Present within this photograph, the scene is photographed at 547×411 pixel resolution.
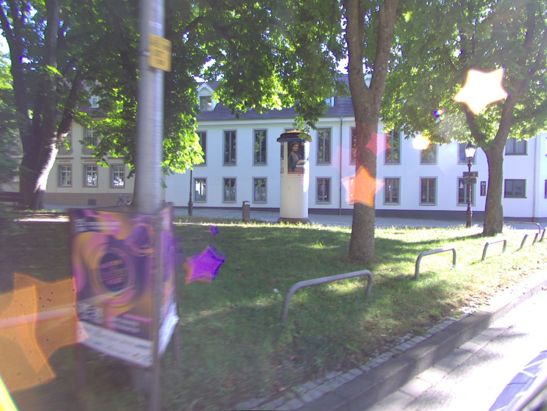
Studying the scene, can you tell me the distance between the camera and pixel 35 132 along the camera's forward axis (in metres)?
14.9

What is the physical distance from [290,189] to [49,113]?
1116 cm

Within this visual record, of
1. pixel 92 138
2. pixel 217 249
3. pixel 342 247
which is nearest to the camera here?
pixel 217 249

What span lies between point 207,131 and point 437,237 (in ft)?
67.3

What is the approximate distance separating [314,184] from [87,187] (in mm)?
19537

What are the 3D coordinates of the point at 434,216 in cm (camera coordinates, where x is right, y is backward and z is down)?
(1155, -2508, 75)

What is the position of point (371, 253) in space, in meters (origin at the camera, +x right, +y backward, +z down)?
(1.87, -6.64, 0.88)

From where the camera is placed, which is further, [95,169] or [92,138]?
[95,169]

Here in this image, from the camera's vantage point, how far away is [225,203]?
27.2 m

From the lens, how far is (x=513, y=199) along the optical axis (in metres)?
24.2

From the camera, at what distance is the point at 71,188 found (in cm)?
2915

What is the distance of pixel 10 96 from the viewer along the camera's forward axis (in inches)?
158

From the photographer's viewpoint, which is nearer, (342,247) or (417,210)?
(342,247)

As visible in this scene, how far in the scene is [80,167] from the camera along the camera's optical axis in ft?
95.0

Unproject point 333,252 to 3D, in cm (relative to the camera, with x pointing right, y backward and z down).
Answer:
(127, -730, 96)

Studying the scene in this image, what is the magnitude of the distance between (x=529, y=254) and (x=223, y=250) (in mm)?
7271

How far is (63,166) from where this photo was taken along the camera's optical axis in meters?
29.5

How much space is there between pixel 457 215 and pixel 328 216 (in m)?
9.72

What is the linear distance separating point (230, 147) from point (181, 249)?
26.9 m

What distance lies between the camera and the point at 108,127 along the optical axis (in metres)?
14.9

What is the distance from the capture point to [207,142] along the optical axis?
27296 millimetres

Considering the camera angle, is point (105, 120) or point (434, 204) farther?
point (434, 204)

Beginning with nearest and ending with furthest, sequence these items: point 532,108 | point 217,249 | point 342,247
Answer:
point 217,249, point 342,247, point 532,108
